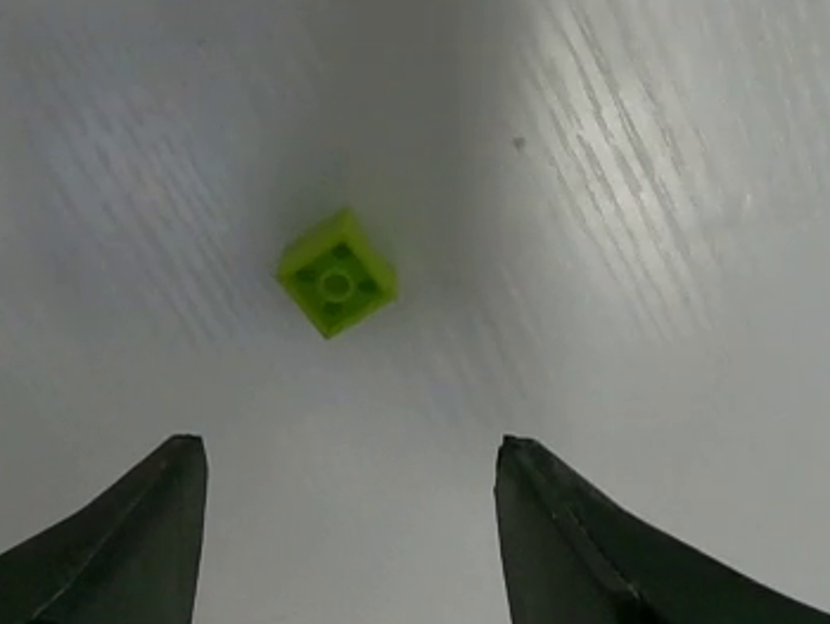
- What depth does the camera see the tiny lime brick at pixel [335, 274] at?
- About 16.6 cm.
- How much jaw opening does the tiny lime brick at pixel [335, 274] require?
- About 1.7 cm.
